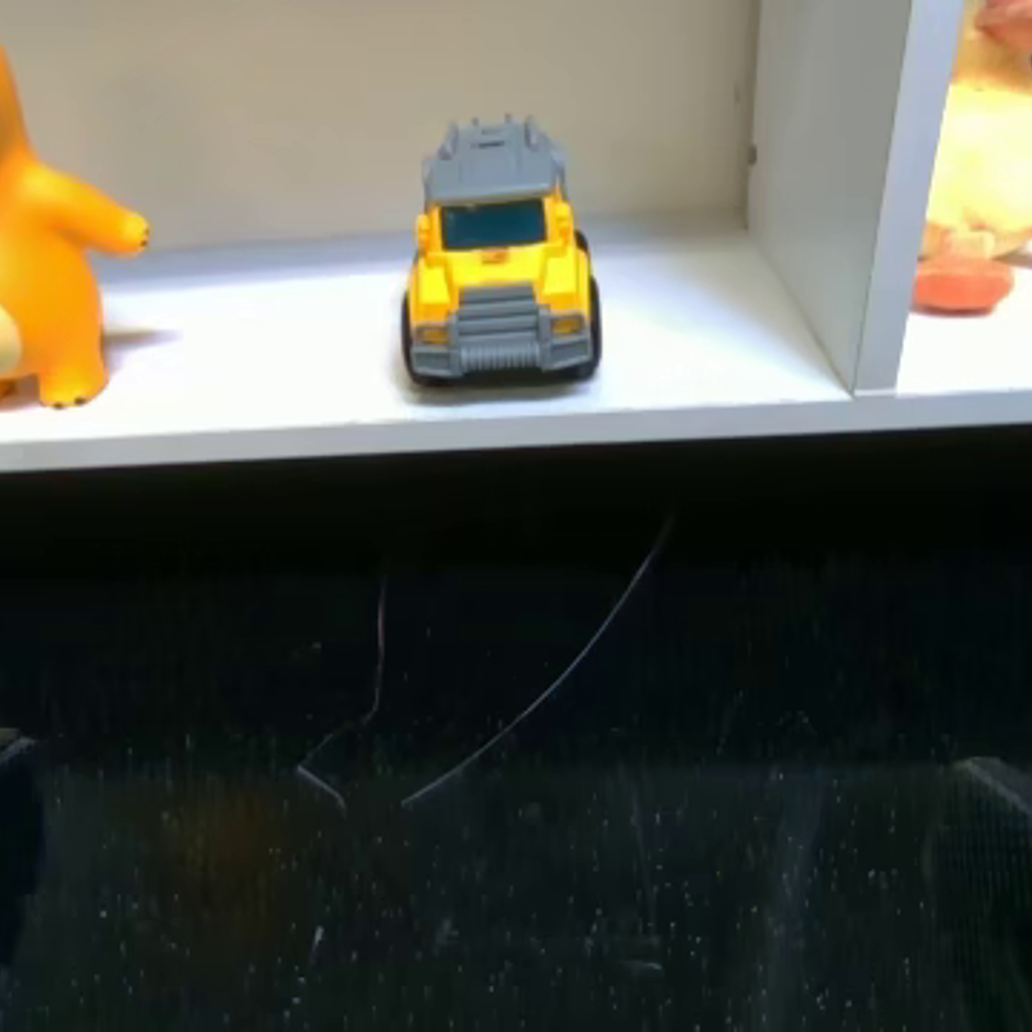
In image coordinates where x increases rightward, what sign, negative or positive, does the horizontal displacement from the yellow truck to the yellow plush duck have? Positive
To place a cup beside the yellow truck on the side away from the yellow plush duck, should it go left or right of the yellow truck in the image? Left
